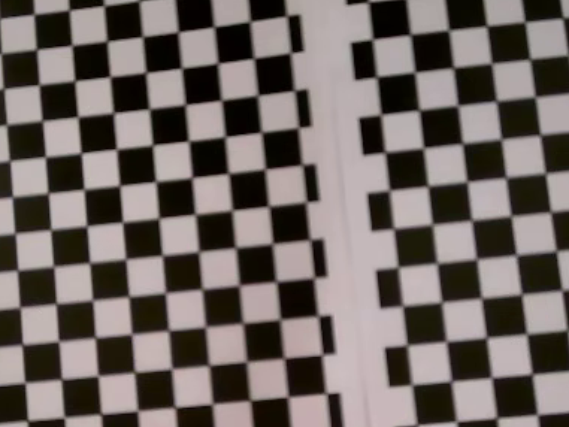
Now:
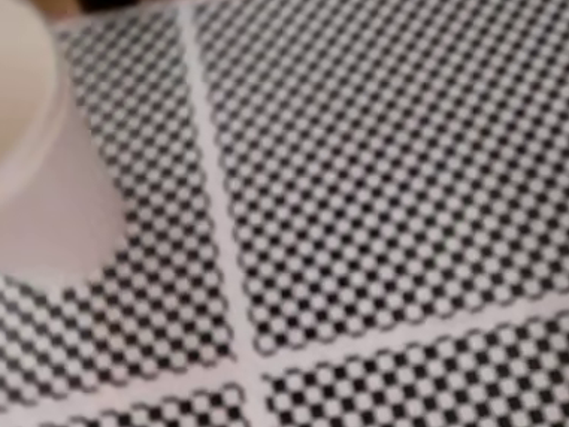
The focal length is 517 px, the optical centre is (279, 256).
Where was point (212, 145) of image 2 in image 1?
out of view
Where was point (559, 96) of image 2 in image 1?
out of view
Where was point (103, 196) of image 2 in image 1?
out of view
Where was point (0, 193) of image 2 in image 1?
out of view
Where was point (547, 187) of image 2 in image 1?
out of view
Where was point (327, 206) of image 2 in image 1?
out of view
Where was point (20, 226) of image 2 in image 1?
out of view
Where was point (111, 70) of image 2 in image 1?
out of view
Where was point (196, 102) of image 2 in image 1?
out of view
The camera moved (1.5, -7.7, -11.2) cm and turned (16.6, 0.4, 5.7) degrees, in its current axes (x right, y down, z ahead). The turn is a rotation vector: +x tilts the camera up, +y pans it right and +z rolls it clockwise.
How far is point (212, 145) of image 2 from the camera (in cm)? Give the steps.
Match in image 1: out of view, so can't triangulate
Estimated depth ≈ 28.0 cm
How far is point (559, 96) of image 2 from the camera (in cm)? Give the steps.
Match in image 1: out of view, so can't triangulate
Estimated depth ≈ 28.4 cm
